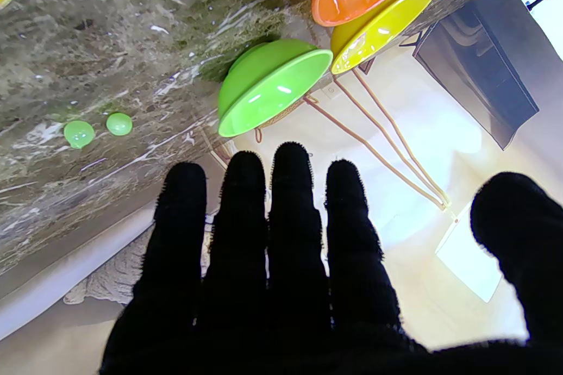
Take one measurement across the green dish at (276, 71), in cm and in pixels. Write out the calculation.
Actual size: about 11.3 cm
Edge pixels: (218, 115), (312, 45)
Apparent size = sqrt((312 - 218)^2 + (115 - 45)^2) = 117 px
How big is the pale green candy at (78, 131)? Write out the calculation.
Actual size: about 2.0 cm
Edge pixels: (72, 121), (86, 145)
Apparent size = sqrt((86 - 72)^2 + (145 - 121)^2) = 28 px
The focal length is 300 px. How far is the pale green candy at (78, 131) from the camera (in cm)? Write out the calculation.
Depth = focal length * actual size / apparent size = 300 * 2.0 / 28 = 21.4 cm
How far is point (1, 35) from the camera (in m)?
0.134
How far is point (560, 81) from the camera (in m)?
1.105
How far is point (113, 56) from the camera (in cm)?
19.1
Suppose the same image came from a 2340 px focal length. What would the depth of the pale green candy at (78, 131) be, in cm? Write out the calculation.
Depth = focal length * actual size / apparent size = 2340 * 2.0 / 28 = 167.1 cm
